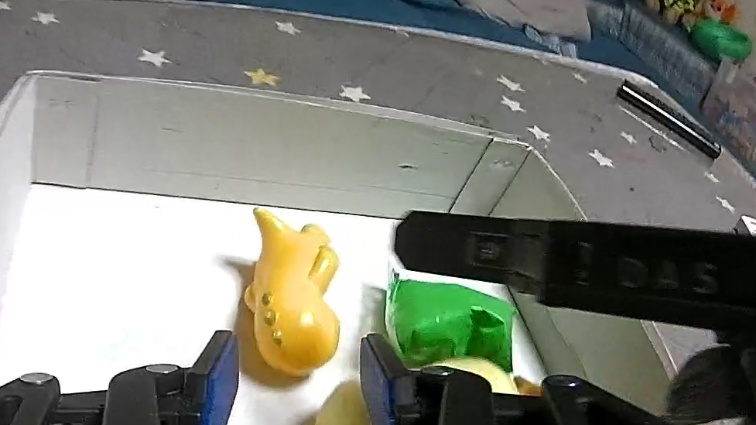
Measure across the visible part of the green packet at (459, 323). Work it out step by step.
Real size ≈ 5.8 cm
Edge pixels: (385, 320), (511, 326)
Apparent size = √((511 − 385)² + (326 − 320)²) = 126 px
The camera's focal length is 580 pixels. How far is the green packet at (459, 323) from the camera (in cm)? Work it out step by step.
Distance from the camera = focal length × real size / apparent size = 580 × 5.8 / 126 = 26.7 cm
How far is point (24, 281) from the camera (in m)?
0.237
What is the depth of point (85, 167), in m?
0.280
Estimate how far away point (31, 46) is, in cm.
39.9
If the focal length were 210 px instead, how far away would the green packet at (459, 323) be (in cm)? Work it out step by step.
Distance from the camera = focal length × real size / apparent size = 210 × 5.8 / 126 = 9.7 cm
